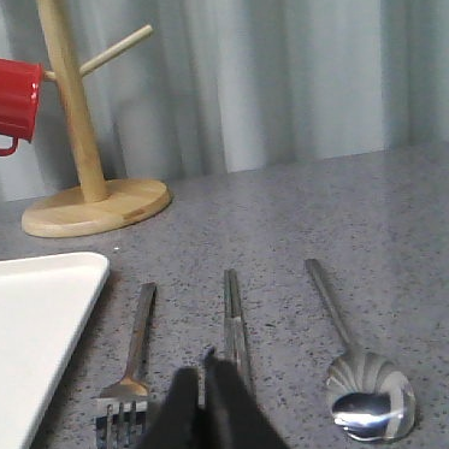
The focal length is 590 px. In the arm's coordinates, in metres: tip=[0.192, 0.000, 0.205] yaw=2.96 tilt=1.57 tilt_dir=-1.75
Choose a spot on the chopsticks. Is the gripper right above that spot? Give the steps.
Chopsticks: at (231, 314)
Going straight down, the gripper lands: below the image
Gap right in the image ≈ 0.002 m
Gap up in the image ≈ 0.223 m
Image right, in the arm's axes = (cos(yaw), sin(yaw)) = (cos(2.96), sin(2.96)) = (-0.984, 0.181)
Image up, in the arm's axes = (-sin(yaw), cos(yaw)) = (-0.181, -0.984)
Move = gap right × image right + gap up × image up = 0.002 × (-0.984, 0.181) + 0.223 × (-0.181, -0.984) = (-0.042, -0.219) m
Target = tip + move = (0.192, 0.000) + (-0.042, -0.219) = (0.150, -0.219) m
Distance to move = √((-0.042)² + (-0.219)²) = 0.223 m
Lined up (within 0.02 m)? 0.223 ≥ 0.02, so no
